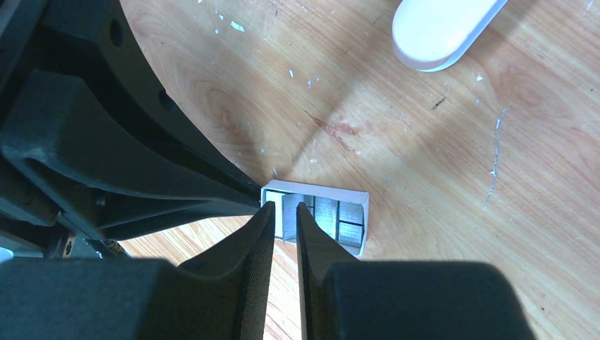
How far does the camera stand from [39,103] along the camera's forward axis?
0.068m

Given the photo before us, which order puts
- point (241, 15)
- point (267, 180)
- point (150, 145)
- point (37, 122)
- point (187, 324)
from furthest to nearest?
point (267, 180)
point (241, 15)
point (150, 145)
point (37, 122)
point (187, 324)

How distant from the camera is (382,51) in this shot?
0.432 ft

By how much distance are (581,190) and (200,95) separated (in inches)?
7.28

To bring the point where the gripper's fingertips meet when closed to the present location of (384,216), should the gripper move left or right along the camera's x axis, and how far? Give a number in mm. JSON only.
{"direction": "right", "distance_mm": 50}

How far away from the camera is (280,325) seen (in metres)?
0.207

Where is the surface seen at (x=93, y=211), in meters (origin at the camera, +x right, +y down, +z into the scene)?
(-0.077, 0.016, 0.114)

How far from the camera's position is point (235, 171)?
0.155 metres

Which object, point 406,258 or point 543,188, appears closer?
point 543,188

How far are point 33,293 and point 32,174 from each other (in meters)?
0.056

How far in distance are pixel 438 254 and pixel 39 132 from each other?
15.8 cm

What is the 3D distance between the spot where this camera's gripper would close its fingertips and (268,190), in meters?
0.021

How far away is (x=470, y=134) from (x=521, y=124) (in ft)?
0.059

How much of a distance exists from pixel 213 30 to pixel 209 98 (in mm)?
36

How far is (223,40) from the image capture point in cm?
16.2

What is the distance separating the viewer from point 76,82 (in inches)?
2.82

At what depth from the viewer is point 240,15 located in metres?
0.153

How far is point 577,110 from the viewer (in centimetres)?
11.1

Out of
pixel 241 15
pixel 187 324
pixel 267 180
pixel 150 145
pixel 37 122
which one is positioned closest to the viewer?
pixel 187 324

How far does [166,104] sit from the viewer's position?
4.69 inches

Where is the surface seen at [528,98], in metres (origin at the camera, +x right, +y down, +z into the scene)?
(0.089, -0.027, 0.116)

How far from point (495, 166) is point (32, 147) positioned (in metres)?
0.153

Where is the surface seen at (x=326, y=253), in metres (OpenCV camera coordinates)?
(0.008, 0.024, 0.083)

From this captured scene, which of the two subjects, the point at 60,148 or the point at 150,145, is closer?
the point at 60,148

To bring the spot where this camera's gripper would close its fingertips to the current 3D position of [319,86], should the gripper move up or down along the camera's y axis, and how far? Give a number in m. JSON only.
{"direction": "up", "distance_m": 0.059}

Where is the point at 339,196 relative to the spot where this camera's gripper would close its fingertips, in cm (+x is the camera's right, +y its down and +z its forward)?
(2.7, -0.5, 0.3)

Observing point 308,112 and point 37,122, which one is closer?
point 37,122
